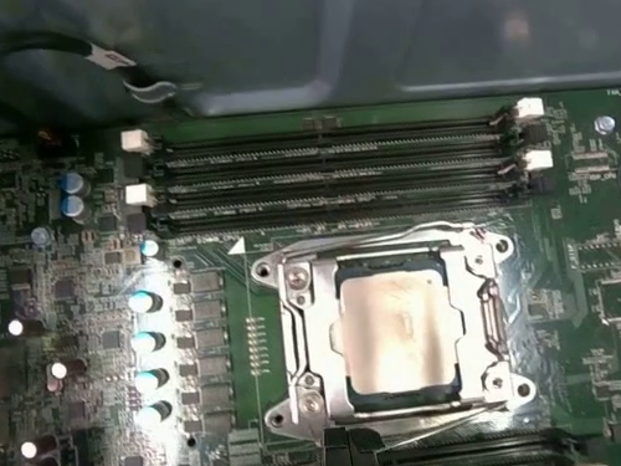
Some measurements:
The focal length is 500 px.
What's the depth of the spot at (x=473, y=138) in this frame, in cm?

Depth: 20 centimeters.

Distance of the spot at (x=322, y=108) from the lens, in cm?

Somewhere near 20 centimeters.

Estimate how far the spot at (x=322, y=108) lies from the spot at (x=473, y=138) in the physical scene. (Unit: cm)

Approximately 6 centimeters.

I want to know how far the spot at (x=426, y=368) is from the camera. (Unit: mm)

Estimated at 177 millimeters.

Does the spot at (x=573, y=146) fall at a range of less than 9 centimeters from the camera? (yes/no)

no

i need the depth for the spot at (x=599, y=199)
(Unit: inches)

Around 8 inches.

